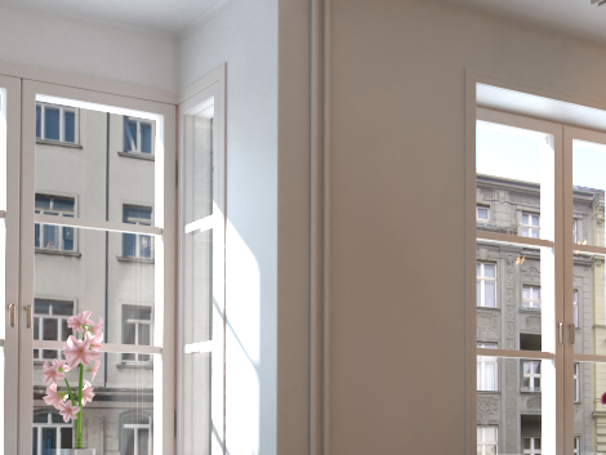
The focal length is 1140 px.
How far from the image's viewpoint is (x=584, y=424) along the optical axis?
191 feet

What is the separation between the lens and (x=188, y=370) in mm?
17820

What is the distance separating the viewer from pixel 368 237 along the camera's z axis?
15.0ft

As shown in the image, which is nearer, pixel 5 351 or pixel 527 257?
pixel 5 351

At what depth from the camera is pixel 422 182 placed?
4.76m

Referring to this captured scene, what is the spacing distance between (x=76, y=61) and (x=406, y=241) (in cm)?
164

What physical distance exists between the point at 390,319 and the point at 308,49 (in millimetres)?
1090

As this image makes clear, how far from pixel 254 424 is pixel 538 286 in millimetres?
56516

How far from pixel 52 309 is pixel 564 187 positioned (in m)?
50.4

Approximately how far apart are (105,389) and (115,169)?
10.4 meters

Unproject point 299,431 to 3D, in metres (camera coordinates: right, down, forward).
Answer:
(-0.02, 0.77, 4.29)

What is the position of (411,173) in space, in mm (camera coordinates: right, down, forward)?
(447, -218, 4736)

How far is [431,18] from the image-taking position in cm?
491

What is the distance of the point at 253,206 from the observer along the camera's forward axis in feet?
15.0

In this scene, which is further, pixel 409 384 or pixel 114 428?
pixel 114 428

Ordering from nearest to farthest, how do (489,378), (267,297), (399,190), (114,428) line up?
(267,297) → (399,190) → (114,428) → (489,378)

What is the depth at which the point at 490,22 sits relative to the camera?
507 cm

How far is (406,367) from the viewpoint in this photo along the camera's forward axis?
4.58 m

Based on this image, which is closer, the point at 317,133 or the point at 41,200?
the point at 317,133

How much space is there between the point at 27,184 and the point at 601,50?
264 cm

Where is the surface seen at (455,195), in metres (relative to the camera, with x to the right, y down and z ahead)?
(0.64, -0.13, 4.83)

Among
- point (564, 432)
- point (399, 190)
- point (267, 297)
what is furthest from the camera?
point (564, 432)

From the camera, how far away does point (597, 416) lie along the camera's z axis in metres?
58.4
